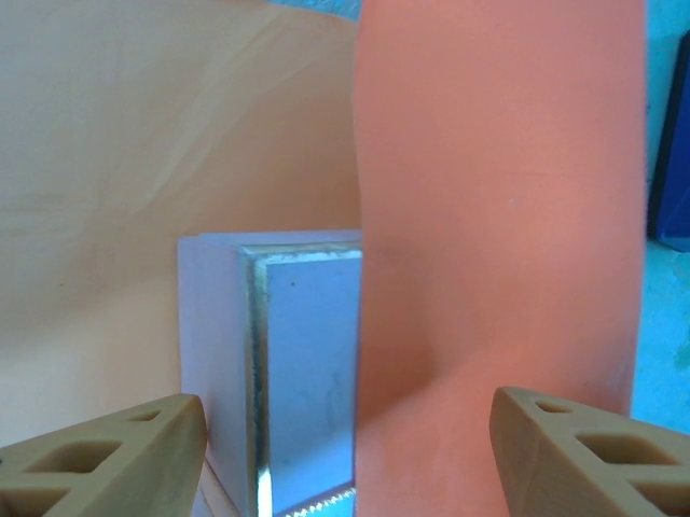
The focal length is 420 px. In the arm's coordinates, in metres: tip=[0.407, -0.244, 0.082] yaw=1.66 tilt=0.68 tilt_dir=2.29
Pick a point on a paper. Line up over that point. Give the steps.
Paper: pixel (162, 121)
Where the gripper would land: (244, 342)
Gap right in the picture ≈ -0.027 m
Gap up in the picture ≈ 0.073 m
Picture right, in the arm's axes = (cos(yaw), sin(yaw)) = (cos(1.66), sin(1.66)) = (-0.089, 0.996)
Picture up, in the arm's axes = (-sin(yaw), cos(yaw)) = (-0.996, -0.089)
Move = gap right × picture right + gap up × picture up = -0.027 × (-0.089, 0.996) + 0.073 × (-0.996, -0.089) = (-0.070, -0.033) m
Goal = tip + move = (0.407, -0.244) + (-0.070, -0.033) = (0.337, -0.277) m
Distance to move = √((-0.070)² + (-0.033)²) = 0.077 m
Lined up before the move (within 0.02 m)? 0.077 ≥ 0.02, so no
